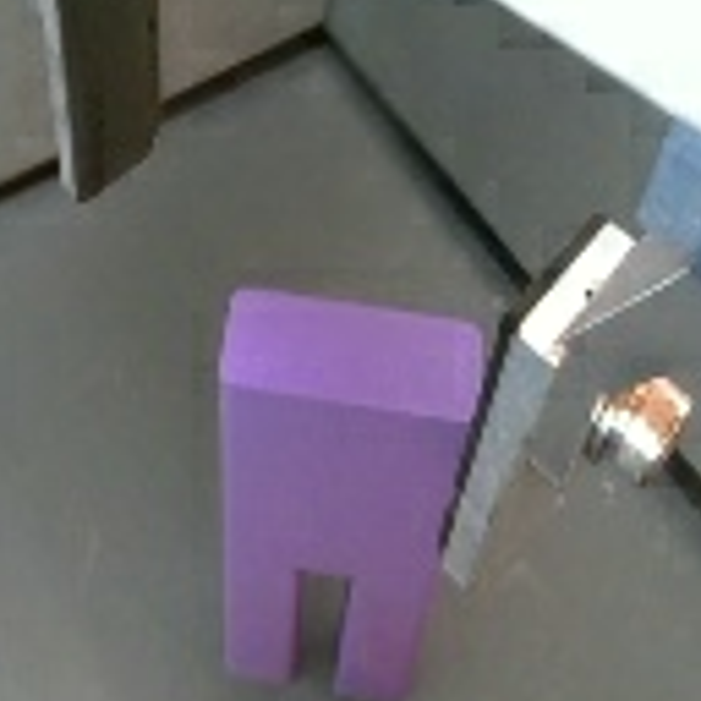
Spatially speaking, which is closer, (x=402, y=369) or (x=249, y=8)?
(x=402, y=369)

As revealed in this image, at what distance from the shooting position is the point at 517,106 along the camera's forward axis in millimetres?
340

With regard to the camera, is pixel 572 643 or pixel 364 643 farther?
pixel 572 643

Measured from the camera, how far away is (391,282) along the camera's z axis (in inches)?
13.19

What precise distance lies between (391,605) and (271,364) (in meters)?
0.066

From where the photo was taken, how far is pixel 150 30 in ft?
0.516

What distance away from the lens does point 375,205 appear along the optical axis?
0.356 meters

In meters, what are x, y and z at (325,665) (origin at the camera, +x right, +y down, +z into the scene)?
(-0.007, 0.070, 0.252)

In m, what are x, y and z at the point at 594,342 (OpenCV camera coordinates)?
(0.029, 0.000, 0.110)

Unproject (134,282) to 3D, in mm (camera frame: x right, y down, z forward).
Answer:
(-82, -20, 323)

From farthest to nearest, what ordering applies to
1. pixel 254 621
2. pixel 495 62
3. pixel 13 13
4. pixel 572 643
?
pixel 495 62 → pixel 13 13 → pixel 572 643 → pixel 254 621

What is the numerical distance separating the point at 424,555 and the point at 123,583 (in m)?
0.105

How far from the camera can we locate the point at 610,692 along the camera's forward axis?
25.7 cm

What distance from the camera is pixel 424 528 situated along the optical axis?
19.5cm

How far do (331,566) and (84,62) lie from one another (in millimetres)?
105

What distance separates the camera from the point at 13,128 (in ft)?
1.099

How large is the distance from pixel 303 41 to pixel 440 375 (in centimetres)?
25.8

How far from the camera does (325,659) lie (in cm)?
25.2

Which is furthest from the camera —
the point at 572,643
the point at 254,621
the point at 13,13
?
the point at 13,13

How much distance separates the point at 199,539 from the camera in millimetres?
269

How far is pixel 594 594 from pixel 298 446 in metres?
0.132

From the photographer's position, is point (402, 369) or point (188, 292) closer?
point (402, 369)

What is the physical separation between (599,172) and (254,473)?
180 millimetres
